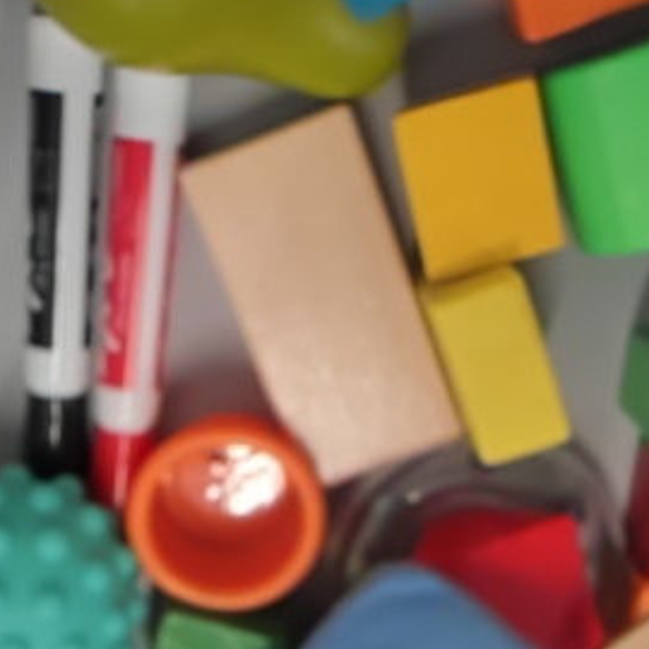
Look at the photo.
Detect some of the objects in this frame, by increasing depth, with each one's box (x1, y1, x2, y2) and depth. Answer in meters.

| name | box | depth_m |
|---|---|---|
| yellow block | [421, 267, 570, 466] | 0.289 |
| yellow block | [394, 77, 565, 281] | 0.289 |
| black marker | [22, 10, 103, 478] | 0.294 |
| red marker | [91, 70, 190, 510] | 0.298 |
| orange cup | [125, 416, 327, 613] | 0.345 |

